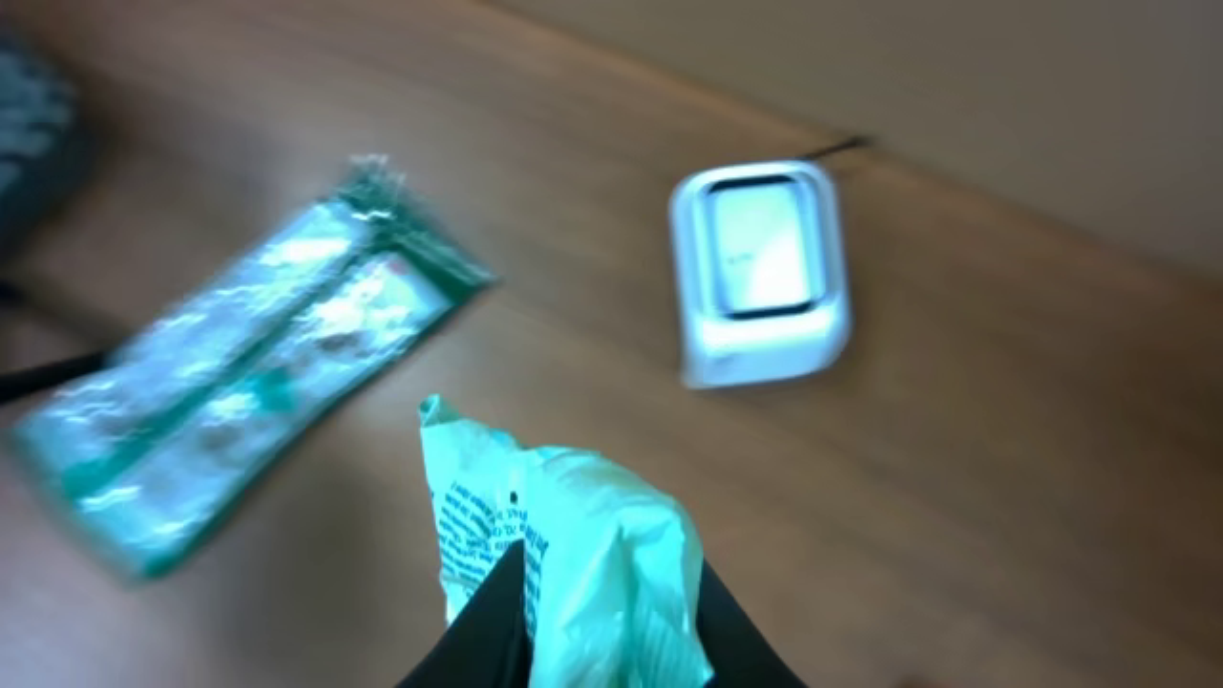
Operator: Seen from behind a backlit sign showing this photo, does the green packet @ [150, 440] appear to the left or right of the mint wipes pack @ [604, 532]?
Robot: Right
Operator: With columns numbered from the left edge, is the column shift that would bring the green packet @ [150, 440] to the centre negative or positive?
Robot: Positive
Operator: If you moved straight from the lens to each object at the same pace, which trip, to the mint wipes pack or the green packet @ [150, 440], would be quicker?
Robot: The mint wipes pack
